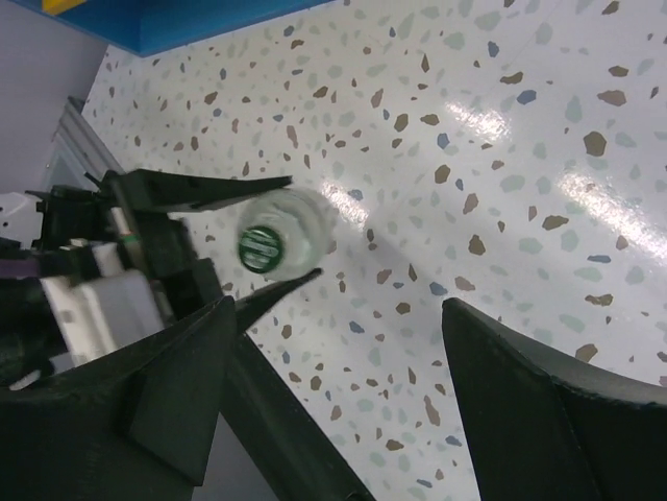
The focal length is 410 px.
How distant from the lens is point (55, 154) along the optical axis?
770 millimetres

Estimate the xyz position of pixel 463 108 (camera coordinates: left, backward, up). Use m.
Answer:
(-0.117, -0.391, 0.142)

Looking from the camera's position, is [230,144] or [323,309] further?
[230,144]

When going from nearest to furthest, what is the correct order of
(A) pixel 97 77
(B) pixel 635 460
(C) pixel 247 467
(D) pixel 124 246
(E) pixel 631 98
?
(B) pixel 635 460, (D) pixel 124 246, (E) pixel 631 98, (C) pixel 247 467, (A) pixel 97 77

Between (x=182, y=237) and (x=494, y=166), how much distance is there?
0.912 ft

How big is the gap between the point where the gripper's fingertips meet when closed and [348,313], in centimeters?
31.3

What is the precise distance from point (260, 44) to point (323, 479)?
537 mm

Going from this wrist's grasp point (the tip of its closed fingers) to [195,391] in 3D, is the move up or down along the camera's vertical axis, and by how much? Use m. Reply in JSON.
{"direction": "down", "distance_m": 0.017}

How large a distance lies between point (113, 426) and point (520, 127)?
38.6 cm

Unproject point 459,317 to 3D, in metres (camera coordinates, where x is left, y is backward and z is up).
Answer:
(-0.036, -0.127, -0.019)

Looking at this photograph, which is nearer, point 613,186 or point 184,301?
point 184,301

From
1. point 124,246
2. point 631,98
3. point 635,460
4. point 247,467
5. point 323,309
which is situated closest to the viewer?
point 635,460

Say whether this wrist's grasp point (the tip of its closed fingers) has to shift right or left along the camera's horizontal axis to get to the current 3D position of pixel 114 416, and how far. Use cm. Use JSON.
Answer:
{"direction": "left", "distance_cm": 3.8}

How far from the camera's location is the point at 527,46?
1.185 feet

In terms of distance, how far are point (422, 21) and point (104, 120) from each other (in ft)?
1.850

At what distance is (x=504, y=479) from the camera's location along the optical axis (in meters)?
0.092

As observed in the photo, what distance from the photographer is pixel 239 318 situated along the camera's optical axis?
10.40 inches

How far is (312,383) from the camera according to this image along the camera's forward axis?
48.5 cm

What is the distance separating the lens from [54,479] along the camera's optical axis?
59 mm

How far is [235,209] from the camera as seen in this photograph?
0.543m

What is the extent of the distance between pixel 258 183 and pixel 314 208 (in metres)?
0.065

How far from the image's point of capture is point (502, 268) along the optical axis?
376mm

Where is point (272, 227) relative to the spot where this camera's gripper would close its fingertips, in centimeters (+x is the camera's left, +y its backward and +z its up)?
(3.8, -8.4, 3.5)

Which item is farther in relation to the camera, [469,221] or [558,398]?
[469,221]

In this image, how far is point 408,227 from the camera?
422mm

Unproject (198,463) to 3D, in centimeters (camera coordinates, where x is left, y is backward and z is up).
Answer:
(3.9, -11.0, -5.6)

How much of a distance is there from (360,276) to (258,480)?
30.3cm
